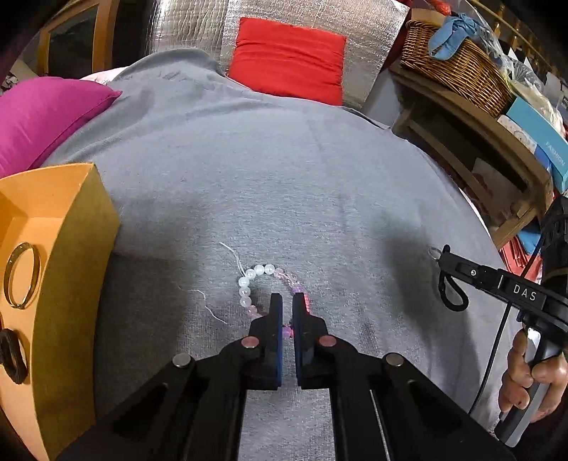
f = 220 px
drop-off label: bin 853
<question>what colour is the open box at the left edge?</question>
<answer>the box is a yellow-orange colour.</answer>
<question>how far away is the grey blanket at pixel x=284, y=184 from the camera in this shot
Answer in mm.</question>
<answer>In this image, the depth of the grey blanket at pixel x=284, y=184 is roughly 230 millimeters.</answer>
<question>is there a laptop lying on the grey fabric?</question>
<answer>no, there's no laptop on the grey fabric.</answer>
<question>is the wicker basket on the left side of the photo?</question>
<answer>no, it's on the right</answer>
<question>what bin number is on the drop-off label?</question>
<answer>bin 853</answer>
